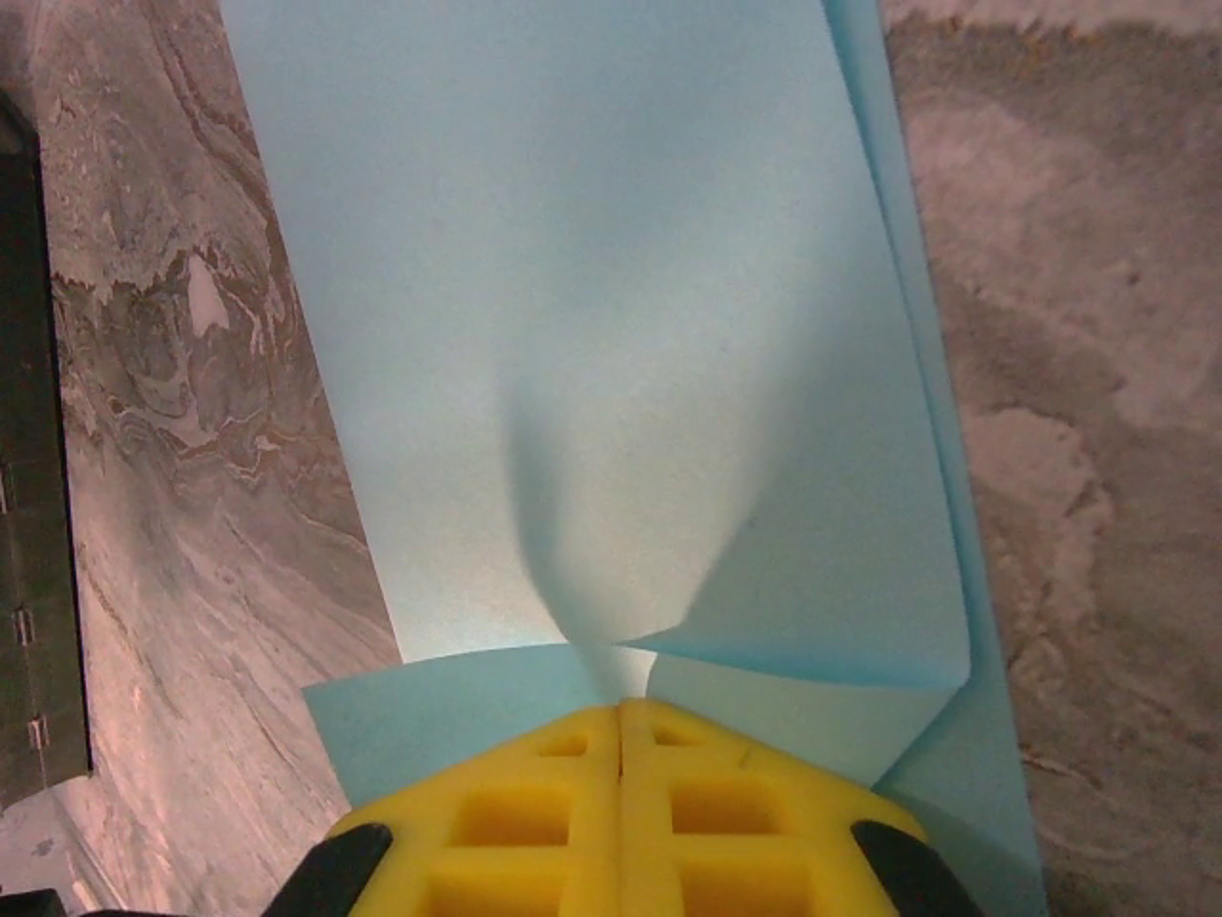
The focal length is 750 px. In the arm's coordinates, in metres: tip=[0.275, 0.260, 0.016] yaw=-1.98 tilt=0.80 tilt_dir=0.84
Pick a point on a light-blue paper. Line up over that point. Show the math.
Light-blue paper: at (604, 237)
Where the gripper would land: (636, 732)
Error right in the image ≈ -0.005 m
Error up in the image ≈ 0.061 m
Image right, in the arm's axes = (cos(yaw), sin(yaw)) = (cos(-1.98), sin(-1.98)) = (-0.398, -0.917)
Image up, in the arm's axes = (-sin(yaw), cos(yaw)) = (0.917, -0.398)
Move = error right × image right + error up × image up = -0.005 × (-0.398, -0.917) + 0.061 × (0.917, -0.398) = (0.058, -0.020) m
New position = tip + move = (0.275, 0.260) + (0.058, -0.020) = (0.333, 0.240) m
Length of the move = √(0.058² + (-0.020)²) = 0.061 m
Lined up already (within 0.02 m)? 0.061 ≥ 0.02, so no
